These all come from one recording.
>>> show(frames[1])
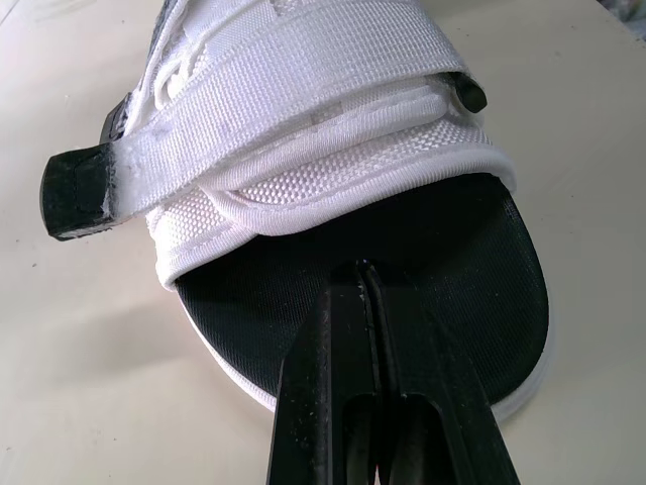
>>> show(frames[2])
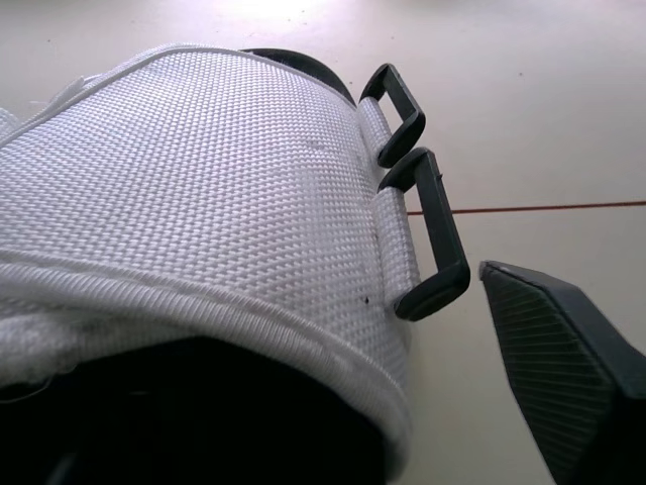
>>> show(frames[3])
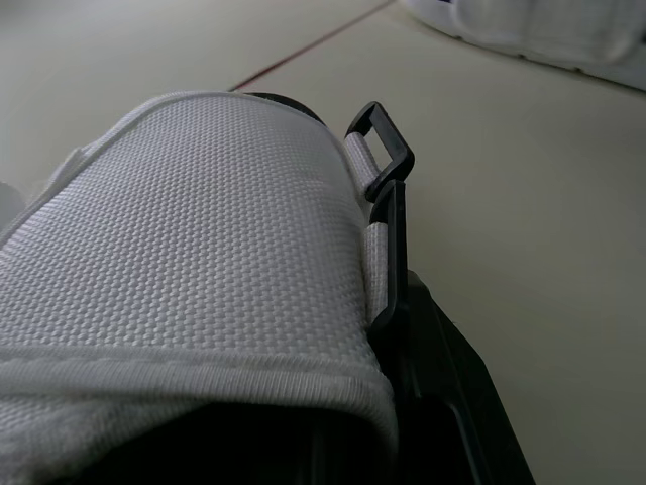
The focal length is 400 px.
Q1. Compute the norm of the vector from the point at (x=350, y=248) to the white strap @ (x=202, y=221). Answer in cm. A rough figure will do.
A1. 3 cm

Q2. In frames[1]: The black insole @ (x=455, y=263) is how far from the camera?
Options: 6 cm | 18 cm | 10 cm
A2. 10 cm

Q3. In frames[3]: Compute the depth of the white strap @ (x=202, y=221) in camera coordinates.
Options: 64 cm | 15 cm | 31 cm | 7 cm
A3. 7 cm

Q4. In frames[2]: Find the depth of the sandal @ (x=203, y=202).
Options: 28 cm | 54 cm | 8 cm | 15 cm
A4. 8 cm

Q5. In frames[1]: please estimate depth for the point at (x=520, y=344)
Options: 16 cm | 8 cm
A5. 8 cm

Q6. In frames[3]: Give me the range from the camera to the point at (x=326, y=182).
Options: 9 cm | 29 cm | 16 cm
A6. 9 cm

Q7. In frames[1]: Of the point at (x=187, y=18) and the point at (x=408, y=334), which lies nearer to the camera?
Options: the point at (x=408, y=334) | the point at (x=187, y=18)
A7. the point at (x=408, y=334)

